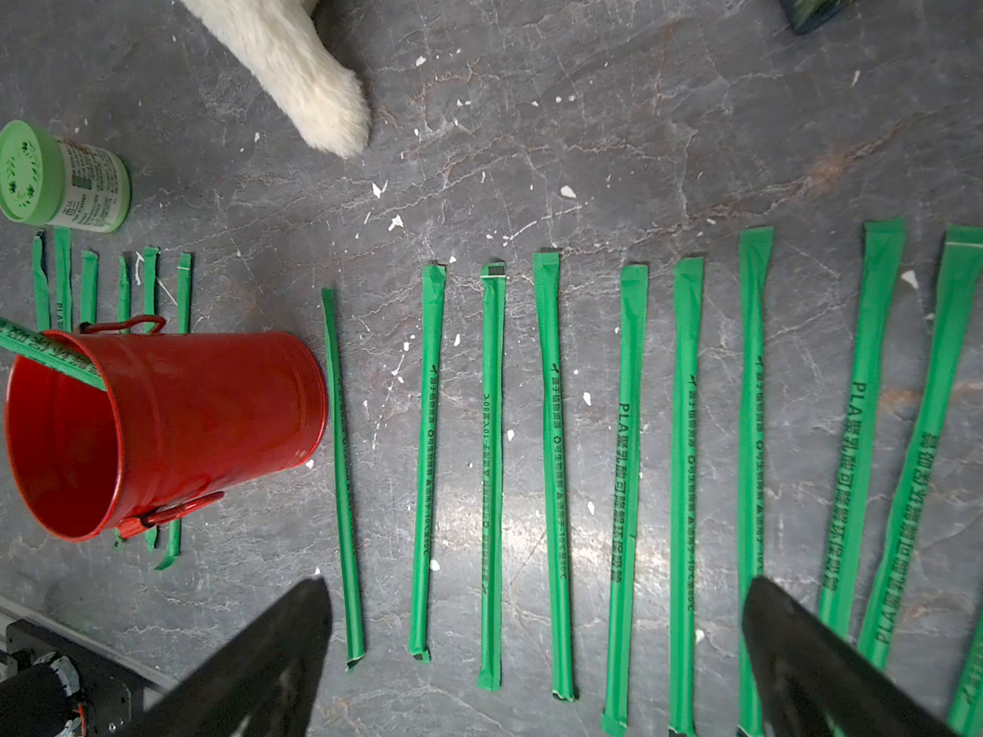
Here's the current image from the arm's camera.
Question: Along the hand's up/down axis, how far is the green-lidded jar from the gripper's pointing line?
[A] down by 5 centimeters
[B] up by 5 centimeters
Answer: [B] up by 5 centimeters

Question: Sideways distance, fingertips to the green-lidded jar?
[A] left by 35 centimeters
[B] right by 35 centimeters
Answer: [A] left by 35 centimeters

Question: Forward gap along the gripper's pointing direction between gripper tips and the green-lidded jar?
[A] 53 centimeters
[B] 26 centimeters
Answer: [B] 26 centimeters

